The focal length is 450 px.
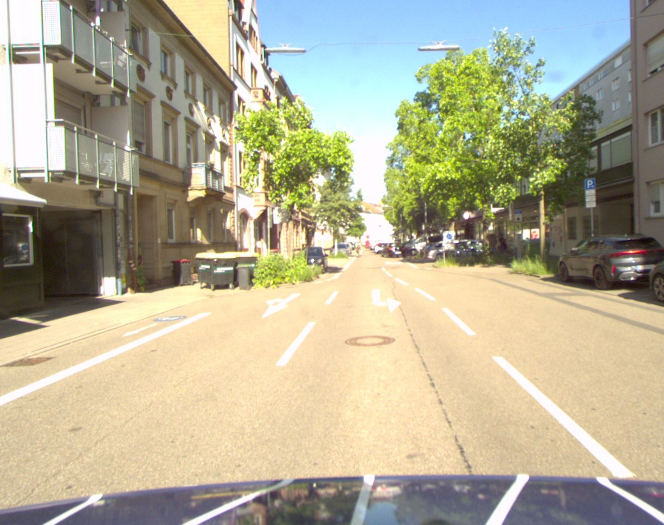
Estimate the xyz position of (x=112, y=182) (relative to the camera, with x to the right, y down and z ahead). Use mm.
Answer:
(-5746, -2152, 12590)

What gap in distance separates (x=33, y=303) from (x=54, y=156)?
3.65 meters

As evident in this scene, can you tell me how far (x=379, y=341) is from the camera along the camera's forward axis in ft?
24.7

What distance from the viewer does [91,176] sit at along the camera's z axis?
38.3 feet

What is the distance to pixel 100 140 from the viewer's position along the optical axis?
14.0 m

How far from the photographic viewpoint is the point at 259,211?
31.9 m

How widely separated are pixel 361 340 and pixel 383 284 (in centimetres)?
957

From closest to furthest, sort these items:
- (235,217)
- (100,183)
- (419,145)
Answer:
(100,183) → (235,217) → (419,145)

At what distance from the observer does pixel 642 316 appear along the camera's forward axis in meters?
9.08

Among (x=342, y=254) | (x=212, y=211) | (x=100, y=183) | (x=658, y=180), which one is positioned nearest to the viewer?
(x=100, y=183)

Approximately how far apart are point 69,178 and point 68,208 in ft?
7.38

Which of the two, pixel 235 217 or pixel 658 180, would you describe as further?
pixel 235 217

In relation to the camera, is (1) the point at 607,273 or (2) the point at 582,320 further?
(1) the point at 607,273

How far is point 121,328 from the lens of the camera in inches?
416

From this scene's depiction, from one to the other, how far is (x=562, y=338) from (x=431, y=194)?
20.4 meters

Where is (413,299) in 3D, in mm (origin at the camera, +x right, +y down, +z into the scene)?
(2377, 1031, 12736)

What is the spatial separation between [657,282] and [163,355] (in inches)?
419

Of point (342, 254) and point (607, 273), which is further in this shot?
point (342, 254)

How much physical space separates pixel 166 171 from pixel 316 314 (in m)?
11.1

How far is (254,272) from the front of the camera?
18.2 meters

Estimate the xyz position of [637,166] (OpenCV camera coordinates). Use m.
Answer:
(12.58, -3.92, 17.49)

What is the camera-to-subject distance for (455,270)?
940 inches

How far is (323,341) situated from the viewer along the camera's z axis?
782cm
